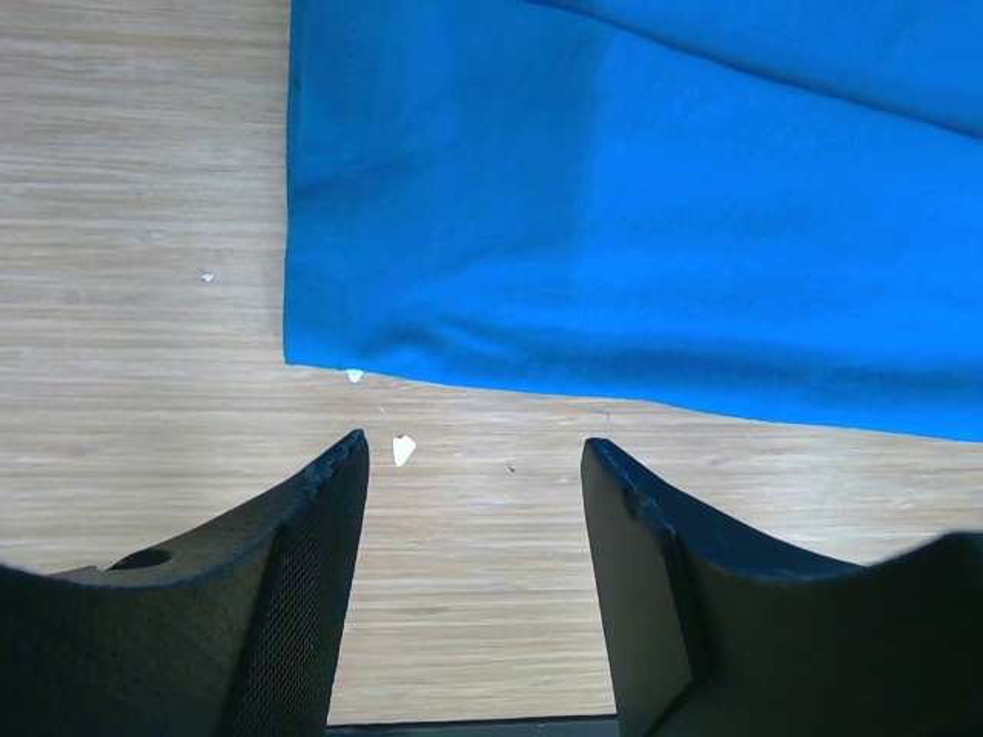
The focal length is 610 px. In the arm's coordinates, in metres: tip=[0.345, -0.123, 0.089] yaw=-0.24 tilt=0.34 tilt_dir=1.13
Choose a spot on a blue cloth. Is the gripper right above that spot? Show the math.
Blue cloth: at (708, 206)
Spot straight below the gripper: (466, 314)
Offset right in the picture ≈ 0.080 m
Offset up in the picture ≈ 0.037 m
Picture right, in the arm's axes = (cos(yaw), sin(yaw)) = (cos(-0.24), sin(-0.24)) = (0.971, -0.238)
Picture up, in the arm's axes = (-sin(yaw), cos(yaw)) = (0.238, 0.971)
Move = offset right × picture right + offset up × picture up = 0.080 × (0.971, -0.238) + 0.037 × (0.238, 0.971) = (0.086, 0.017) m
Target = tip + move = (0.345, -0.123) + (0.086, 0.017) = (0.431, -0.106) m
Distance to move = √(0.086² + 0.017²) = 0.088 m
Lined up (within 0.02 m)? 0.088 ≥ 0.02, so no
